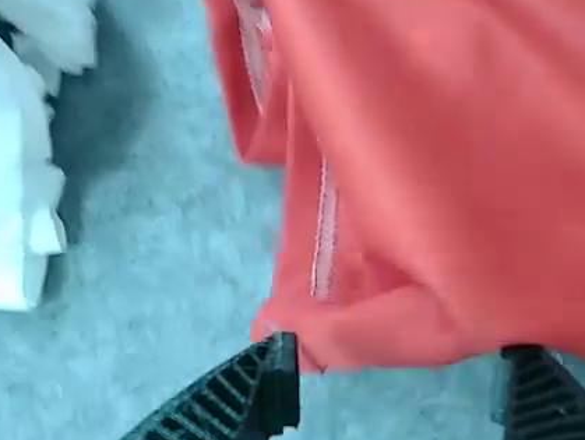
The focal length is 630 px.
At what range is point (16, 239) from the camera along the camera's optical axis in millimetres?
220

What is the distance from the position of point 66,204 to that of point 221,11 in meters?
0.088

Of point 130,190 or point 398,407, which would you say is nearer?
point 398,407

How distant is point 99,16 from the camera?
9.29 inches

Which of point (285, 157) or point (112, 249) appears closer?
point (285, 157)

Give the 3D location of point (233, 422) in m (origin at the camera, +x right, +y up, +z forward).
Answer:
(-0.010, -0.033, 0.103)

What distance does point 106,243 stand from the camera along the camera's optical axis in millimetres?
228

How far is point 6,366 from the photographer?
0.779 feet

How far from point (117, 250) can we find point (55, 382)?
0.174 feet

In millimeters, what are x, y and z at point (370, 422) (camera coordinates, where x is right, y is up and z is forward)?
(24, -62, 193)

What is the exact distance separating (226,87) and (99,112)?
54mm

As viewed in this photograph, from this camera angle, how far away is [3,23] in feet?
0.693

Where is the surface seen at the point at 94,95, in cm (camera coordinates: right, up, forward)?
(-7.1, 4.4, 23.4)

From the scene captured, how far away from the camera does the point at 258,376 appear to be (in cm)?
11.4

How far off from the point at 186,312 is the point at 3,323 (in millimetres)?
75

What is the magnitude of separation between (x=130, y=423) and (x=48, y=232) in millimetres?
72

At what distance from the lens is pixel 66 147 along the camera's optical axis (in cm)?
23.6

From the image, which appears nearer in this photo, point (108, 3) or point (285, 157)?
point (285, 157)

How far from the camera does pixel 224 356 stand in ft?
0.689

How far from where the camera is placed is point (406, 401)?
190 mm

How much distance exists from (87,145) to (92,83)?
0.023 meters
